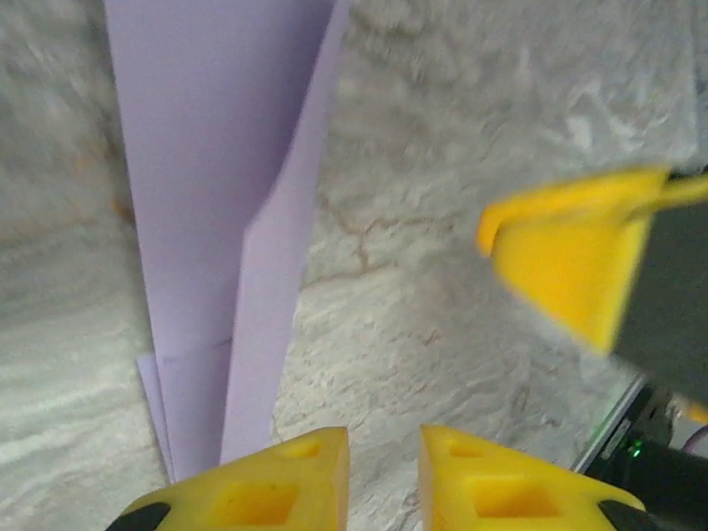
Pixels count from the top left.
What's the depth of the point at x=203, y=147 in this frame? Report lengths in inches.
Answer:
Around 5.6 in
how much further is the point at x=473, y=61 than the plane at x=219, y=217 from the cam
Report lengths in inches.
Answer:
Around 2.8 in
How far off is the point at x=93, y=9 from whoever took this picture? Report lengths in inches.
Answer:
Around 4.8 in
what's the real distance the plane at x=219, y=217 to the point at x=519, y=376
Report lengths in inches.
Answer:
Around 7.4 in
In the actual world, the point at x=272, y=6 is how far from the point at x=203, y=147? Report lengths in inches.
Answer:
Around 2.0 in
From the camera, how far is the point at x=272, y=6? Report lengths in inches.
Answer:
Around 6.0 in
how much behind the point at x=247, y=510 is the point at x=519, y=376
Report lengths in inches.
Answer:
Around 7.5 in
